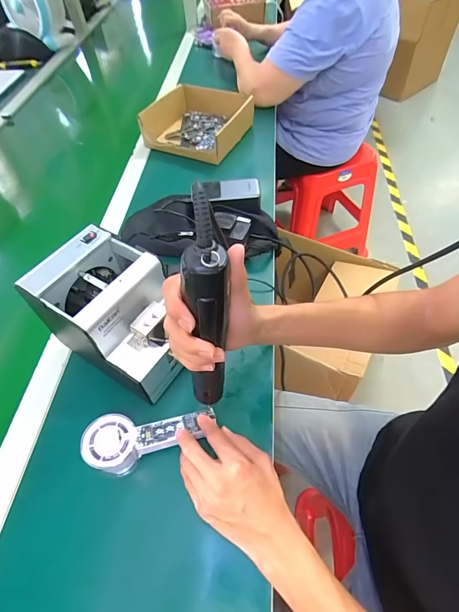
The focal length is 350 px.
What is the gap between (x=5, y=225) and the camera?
1.61m

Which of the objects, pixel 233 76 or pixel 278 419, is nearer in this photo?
pixel 278 419

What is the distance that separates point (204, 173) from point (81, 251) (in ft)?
1.53

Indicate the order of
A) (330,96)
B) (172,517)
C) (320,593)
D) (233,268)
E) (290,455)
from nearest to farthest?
(233,268)
(320,593)
(172,517)
(290,455)
(330,96)

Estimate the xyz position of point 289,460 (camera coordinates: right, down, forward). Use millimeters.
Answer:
(107, 277, 628)

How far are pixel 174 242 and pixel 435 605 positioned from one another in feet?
1.86

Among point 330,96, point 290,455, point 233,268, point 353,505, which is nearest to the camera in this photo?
point 233,268

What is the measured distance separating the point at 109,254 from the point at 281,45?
30.46 inches

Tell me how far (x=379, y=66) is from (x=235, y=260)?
3.428 feet

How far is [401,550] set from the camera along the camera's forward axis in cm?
34.3

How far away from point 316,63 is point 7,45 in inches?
48.99

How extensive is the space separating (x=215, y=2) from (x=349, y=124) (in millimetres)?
927

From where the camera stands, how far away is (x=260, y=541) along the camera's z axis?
1.134 feet

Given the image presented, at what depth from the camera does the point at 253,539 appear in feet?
1.14

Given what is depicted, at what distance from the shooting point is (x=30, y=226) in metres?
1.67

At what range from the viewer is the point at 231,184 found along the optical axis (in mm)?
671

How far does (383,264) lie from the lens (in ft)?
3.65

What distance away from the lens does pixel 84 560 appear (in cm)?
36.8

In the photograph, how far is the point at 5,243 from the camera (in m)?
1.65

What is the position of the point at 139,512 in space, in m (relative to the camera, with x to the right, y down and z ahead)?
(-0.100, 0.230, 0.393)

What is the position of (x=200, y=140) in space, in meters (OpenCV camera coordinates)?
(-0.071, -0.409, 0.857)

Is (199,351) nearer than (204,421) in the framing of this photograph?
Yes
